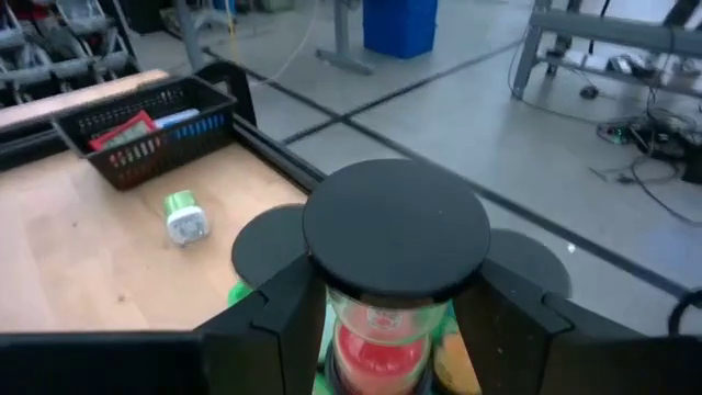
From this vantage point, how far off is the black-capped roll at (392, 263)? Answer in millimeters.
Somewhere near 80 millimeters.
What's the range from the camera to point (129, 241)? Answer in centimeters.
About 30.0 centimeters from the camera.
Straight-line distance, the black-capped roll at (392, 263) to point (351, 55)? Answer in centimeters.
318.0 centimeters or so.
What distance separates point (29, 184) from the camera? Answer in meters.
0.365 meters from the camera.
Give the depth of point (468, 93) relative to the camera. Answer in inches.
95.3 inches from the camera.
